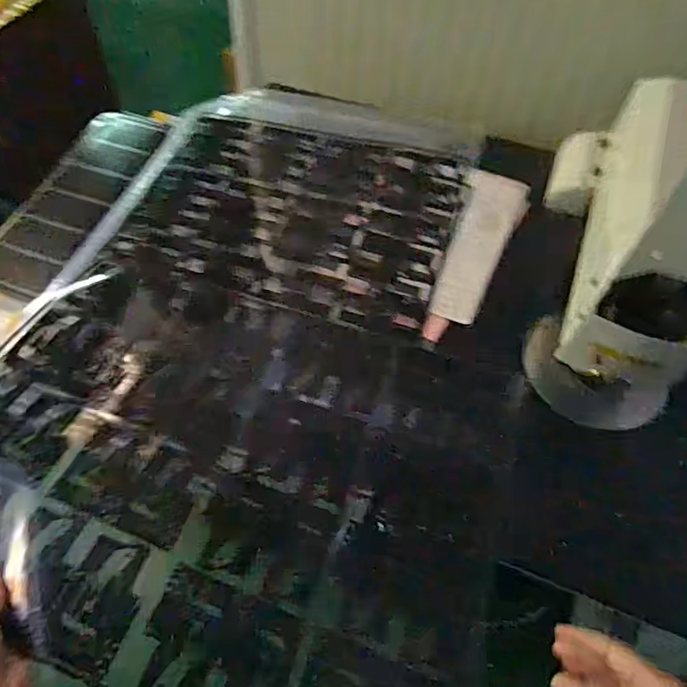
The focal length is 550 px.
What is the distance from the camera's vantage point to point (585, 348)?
2.206 ft

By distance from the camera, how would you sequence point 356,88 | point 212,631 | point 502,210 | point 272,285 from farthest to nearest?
1. point 356,88
2. point 502,210
3. point 272,285
4. point 212,631

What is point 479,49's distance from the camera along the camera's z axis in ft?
3.600

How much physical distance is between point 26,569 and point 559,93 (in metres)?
1.173

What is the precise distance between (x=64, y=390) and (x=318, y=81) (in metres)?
0.910

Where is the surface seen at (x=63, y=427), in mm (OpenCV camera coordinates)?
(-328, 99, 601)

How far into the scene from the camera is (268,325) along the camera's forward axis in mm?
764

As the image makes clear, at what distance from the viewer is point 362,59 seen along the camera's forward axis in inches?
46.15

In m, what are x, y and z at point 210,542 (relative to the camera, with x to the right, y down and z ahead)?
(-0.144, 0.213, 0.560)

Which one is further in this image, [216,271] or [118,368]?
[216,271]

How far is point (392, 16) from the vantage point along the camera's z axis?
1100mm

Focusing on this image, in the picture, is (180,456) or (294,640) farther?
(180,456)

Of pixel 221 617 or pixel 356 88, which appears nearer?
pixel 221 617

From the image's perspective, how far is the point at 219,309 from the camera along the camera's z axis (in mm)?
774

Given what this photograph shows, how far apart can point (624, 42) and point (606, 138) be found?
0.237 meters

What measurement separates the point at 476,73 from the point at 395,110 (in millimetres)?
173

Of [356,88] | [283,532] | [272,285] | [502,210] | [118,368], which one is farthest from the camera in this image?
[356,88]

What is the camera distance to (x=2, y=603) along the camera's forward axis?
0.446m

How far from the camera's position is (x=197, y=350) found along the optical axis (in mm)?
730

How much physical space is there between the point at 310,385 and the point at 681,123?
606 mm

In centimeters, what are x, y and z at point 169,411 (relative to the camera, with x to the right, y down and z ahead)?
(-22.0, 8.6, 66.0)

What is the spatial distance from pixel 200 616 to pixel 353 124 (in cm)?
91.9

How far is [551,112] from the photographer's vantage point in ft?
3.718
